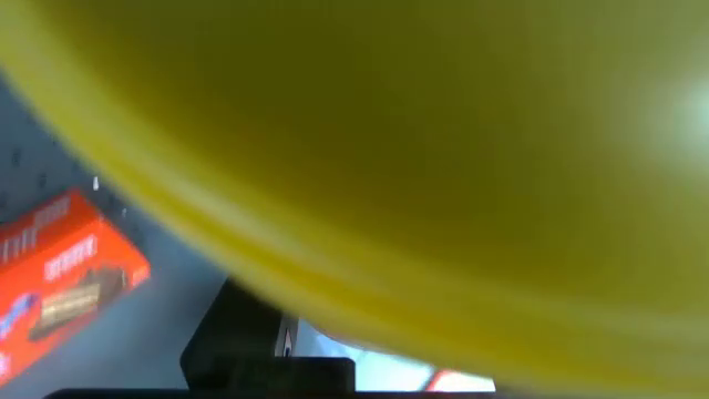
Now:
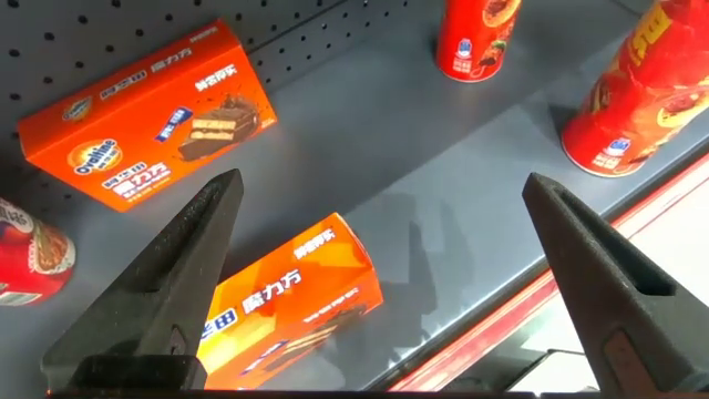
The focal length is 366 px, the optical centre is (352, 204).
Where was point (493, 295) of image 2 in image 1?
out of view
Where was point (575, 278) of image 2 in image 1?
on the gripper
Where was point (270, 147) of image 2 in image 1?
[145, 303]
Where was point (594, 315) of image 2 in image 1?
on the gripper
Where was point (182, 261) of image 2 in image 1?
on the gripper
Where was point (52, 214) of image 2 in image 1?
out of view
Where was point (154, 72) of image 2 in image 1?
out of view
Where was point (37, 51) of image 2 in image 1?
out of view
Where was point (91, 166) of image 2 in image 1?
out of view
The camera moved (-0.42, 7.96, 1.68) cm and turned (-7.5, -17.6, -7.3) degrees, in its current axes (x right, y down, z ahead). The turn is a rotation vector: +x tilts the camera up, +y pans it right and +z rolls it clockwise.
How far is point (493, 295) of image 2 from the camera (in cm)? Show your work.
Match in image 1: out of view, so can't triangulate
Depth by eye ~ 27.2 cm
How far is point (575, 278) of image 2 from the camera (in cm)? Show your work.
Match in image 1: it moves with the camera, so can't triangulate
Depth by eye ~ 9.5 cm
